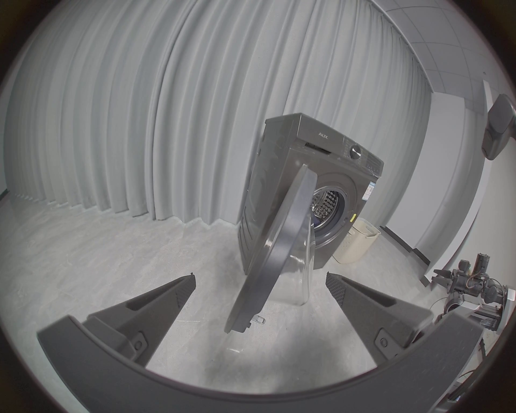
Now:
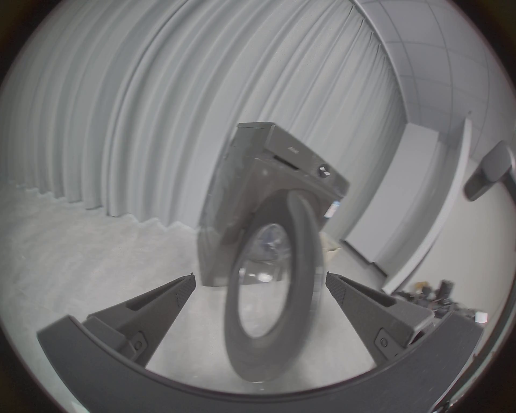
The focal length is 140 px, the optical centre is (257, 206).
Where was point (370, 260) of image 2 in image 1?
[411, 247]
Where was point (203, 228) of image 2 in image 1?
[243, 223]
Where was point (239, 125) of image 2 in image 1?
[266, 121]
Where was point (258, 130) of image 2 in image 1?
[286, 122]
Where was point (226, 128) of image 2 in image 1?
[254, 125]
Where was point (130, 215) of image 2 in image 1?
[174, 217]
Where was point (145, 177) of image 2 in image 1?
[185, 181]
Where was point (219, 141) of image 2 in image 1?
[250, 138]
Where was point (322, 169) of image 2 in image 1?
[354, 151]
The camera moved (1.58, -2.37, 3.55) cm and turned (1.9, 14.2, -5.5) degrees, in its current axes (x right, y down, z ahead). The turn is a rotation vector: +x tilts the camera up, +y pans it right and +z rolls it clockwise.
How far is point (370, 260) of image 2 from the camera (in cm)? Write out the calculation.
Same point in image 1: (411, 247)
Lens distortion: too large to triangulate
Estimated depth: about 202.3 cm
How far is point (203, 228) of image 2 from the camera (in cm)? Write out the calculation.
Same point in image 1: (243, 223)
Lens distortion: small
With the camera's turn undone = (243, 223) rotated by (-1.9, -14.2, 5.5) degrees = (204, 226)
Parallax in y = 226 - 228 = -2 px, too small to triangulate
Estimated depth: about 82.1 cm
